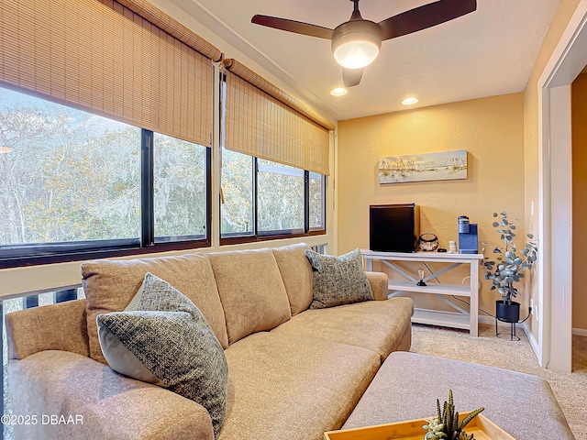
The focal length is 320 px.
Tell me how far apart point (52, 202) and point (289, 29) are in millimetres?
1519

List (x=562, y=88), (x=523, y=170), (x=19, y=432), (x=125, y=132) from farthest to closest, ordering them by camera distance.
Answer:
(x=523, y=170)
(x=562, y=88)
(x=125, y=132)
(x=19, y=432)

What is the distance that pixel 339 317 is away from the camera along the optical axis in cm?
210

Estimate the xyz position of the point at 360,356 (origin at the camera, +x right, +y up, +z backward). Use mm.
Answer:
(324, -655, -1543)

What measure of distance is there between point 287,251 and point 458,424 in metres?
1.73

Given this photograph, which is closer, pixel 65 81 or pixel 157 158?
pixel 65 81

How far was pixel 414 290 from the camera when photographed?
11.1 ft

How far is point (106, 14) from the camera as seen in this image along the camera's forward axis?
1639 mm

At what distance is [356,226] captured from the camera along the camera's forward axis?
4.23 meters

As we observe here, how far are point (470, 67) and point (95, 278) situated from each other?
3200mm

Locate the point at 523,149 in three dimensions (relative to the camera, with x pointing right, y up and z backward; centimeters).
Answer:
(239, 73, -334)

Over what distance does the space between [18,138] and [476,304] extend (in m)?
3.65

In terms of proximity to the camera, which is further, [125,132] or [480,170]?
[480,170]

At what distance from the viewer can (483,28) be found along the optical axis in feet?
7.34

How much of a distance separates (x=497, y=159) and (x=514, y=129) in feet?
1.09

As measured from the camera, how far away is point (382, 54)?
2.59 m

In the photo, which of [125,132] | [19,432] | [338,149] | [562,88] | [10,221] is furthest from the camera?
[338,149]

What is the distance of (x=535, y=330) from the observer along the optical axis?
2.79 meters

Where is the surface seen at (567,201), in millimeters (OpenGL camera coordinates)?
(1959, 135, -2295)

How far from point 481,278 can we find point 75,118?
3.85 meters

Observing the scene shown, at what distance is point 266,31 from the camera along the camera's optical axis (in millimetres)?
2305

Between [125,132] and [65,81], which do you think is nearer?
[65,81]

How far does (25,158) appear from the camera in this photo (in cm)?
144
